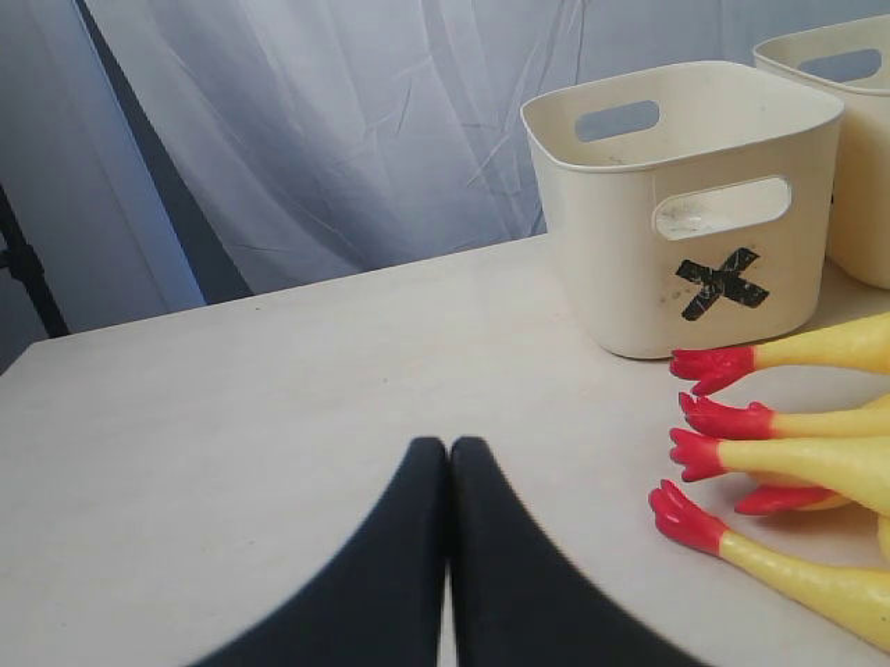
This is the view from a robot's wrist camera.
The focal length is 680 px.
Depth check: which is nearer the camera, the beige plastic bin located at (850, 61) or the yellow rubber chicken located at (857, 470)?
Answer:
The yellow rubber chicken sits closer.
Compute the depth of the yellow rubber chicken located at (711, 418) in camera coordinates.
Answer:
About 0.311 meters from the camera.
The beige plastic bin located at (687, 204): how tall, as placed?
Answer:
It stands 0.146 meters high.
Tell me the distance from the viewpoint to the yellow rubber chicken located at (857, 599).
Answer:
Estimated at 0.272 meters.
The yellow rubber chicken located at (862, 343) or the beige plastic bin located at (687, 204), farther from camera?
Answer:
Looks like the beige plastic bin.
